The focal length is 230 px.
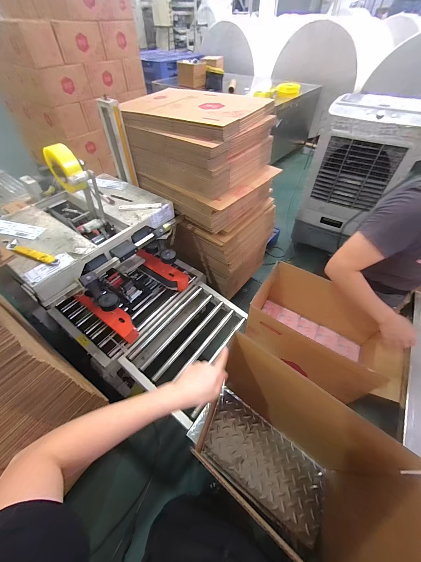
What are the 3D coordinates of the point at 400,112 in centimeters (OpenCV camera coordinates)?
(106.6, -94.8, 128.7)

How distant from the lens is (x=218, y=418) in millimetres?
907

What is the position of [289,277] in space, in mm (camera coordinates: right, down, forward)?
(334, -14, 969)

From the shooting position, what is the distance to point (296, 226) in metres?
1.990

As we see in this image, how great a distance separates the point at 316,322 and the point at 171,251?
0.735 meters

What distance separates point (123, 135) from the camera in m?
1.113

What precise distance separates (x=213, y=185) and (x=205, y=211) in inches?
4.55

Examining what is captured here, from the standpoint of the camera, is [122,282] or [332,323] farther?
[122,282]

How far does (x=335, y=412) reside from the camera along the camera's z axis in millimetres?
505

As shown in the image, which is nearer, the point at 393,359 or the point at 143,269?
the point at 393,359

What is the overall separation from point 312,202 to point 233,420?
1651mm

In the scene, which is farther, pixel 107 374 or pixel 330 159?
pixel 330 159

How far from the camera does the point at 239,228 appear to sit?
123.3 centimetres

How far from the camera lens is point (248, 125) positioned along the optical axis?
1002 millimetres

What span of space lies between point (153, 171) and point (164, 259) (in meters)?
0.464

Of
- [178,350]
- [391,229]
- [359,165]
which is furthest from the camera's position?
[359,165]

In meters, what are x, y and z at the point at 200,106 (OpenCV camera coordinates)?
(-0.050, -0.827, 1.084)

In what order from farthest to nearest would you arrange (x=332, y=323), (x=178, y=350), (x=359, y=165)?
1. (x=359, y=165)
2. (x=178, y=350)
3. (x=332, y=323)

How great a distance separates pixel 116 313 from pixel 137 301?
19.4cm

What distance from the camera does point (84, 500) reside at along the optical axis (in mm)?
1094

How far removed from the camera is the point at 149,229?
3.464 feet

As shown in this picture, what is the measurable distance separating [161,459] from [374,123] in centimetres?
221.3

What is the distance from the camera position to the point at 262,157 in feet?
3.916
